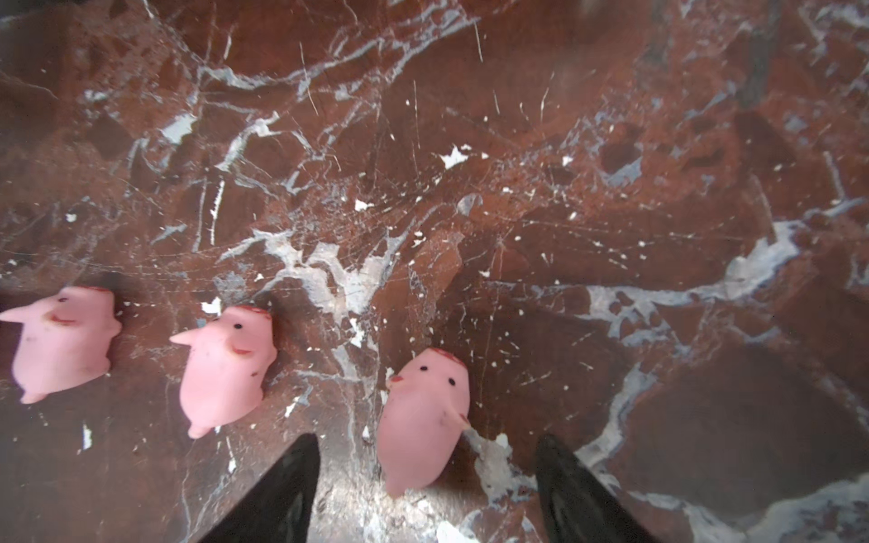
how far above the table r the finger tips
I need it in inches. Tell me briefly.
The tips are 1.5 in up.
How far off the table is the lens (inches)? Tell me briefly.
It's 5.5 in up.
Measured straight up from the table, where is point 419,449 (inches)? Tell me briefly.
It's 1.0 in up.
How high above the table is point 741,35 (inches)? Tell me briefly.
Its height is 0.0 in.
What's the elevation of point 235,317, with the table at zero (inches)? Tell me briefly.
Its height is 0.7 in.
